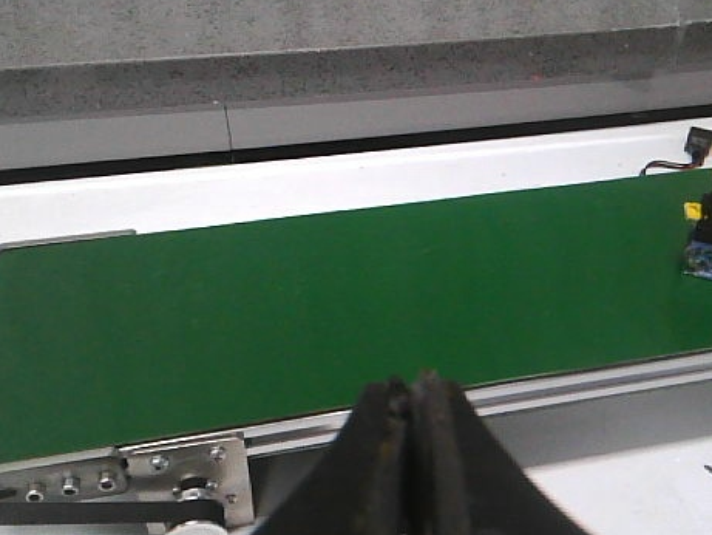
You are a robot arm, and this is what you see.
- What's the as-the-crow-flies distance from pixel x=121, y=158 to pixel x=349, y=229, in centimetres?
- About 26.2 cm
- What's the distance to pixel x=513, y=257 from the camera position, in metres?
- About 0.422 m
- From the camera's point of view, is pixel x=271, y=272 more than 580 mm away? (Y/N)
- N
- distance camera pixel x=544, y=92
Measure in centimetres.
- About 64.0 cm
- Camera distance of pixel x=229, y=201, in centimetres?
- About 58.8 cm
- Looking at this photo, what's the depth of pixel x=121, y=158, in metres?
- About 0.620 m
